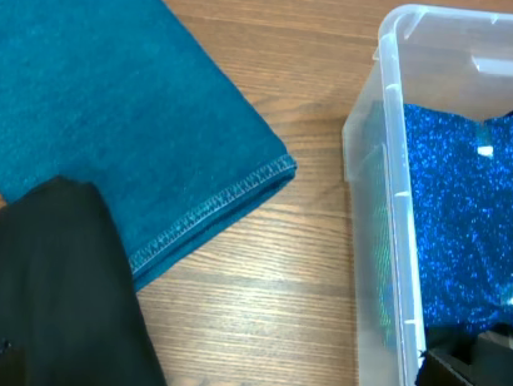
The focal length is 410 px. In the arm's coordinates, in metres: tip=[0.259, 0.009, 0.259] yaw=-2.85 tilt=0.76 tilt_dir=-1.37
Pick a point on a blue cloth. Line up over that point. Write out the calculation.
Blue cloth: at (81, 93)
Where the gripper would land: (192, 349)
Offset right in the picture ≈ -0.103 m
Offset up in the picture ≈ 0.214 m
Picture right, in the arm's axes = (cos(yaw), sin(yaw)) = (cos(-2.85), sin(-2.85)) = (-0.958, -0.287)
Picture up, in the arm's axes = (-sin(yaw), cos(yaw)) = (0.287, -0.958)
Move = offset right × picture right + offset up × picture up = -0.103 × (-0.958, -0.287) + 0.214 × (0.287, -0.958) = (0.160, -0.175) m
Target = tip + move = (0.259, 0.009) + (0.160, -0.175) = (0.419, -0.166) m
Distance to move = √(0.160² + (-0.175)²) = 0.237 m
Lined up before moving (within 0.02 m)? 0.237 ≥ 0.02, so no
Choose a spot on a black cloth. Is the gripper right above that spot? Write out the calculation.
Black cloth: at (34, 261)
Where the gripper would land: (192, 349)
Offset right in the picture ≈ -0.116 m
Offset up in the picture ≈ 0.060 m
Picture right, in the arm's axes = (cos(yaw), sin(yaw)) = (cos(-2.85), sin(-2.85)) = (-0.958, -0.287)
Picture up, in the arm's axes = (-sin(yaw), cos(yaw)) = (0.287, -0.958)
Move = offset right × picture right + offset up × picture up = -0.116 × (-0.958, -0.287) + 0.060 × (0.287, -0.958) = (0.128, -0.024) m
Target = tip + move = (0.259, 0.009) + (0.128, -0.024) = (0.387, -0.015) m
Distance to move = √(0.128² + (-0.024)²) = 0.130 m
Lined up (within 0.02 m)? 0.130 ≥ 0.02, so no
